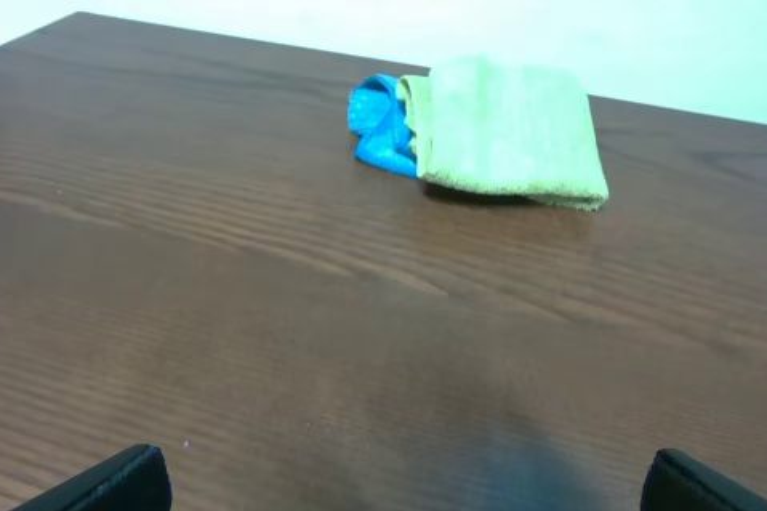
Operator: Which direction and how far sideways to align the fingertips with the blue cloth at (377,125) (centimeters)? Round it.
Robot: 2 centimeters to the left.
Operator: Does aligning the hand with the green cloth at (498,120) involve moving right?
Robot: Yes.
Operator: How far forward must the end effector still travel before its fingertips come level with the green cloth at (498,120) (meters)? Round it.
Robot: 0.33 meters.
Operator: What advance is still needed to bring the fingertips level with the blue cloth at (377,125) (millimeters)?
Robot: 369 millimeters.
